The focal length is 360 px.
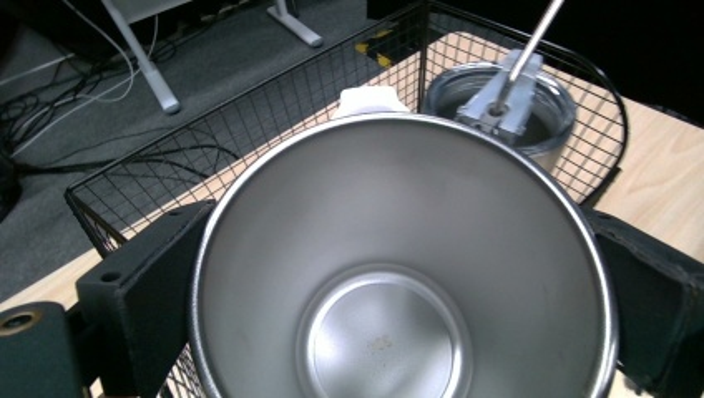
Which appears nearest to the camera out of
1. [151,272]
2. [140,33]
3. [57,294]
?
[151,272]

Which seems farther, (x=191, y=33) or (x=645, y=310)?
(x=191, y=33)

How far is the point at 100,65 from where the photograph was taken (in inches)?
69.75

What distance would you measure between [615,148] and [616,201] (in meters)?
0.078

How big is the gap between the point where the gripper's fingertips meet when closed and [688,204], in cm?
40.6

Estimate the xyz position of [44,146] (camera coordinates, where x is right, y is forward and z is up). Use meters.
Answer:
(-1.300, 1.507, 0.222)

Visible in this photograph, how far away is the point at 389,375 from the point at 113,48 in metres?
2.145

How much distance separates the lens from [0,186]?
1.271 meters

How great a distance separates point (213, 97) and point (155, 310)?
1743 mm

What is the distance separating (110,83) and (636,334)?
2172mm

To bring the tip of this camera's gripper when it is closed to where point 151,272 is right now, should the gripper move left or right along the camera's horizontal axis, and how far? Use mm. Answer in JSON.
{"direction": "left", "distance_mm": 45}

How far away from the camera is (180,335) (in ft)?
0.242

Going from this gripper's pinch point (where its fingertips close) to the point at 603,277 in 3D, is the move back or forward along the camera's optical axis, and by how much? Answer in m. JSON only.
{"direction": "back", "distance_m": 0.043}

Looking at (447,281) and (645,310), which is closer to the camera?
(645,310)

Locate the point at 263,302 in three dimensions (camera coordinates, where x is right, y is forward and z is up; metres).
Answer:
(-0.022, 0.090, -0.026)

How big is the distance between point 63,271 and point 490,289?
447 millimetres

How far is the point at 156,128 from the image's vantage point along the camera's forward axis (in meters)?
1.513

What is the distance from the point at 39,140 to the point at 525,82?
1.968 meters

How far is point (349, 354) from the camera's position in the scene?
9.9cm

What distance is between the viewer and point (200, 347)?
0.070 m

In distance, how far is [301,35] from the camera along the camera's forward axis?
1.849 metres

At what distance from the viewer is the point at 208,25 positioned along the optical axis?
2051mm

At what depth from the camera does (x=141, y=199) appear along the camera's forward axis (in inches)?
48.02

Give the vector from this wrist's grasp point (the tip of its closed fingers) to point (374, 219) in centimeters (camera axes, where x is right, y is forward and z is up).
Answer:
(-0.3, -1.3, 0.2)

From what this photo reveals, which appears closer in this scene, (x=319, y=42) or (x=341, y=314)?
(x=341, y=314)

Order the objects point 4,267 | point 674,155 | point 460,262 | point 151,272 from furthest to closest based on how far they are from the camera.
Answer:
1. point 4,267
2. point 674,155
3. point 460,262
4. point 151,272

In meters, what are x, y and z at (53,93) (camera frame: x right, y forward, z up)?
(-1.454, 1.742, 0.516)
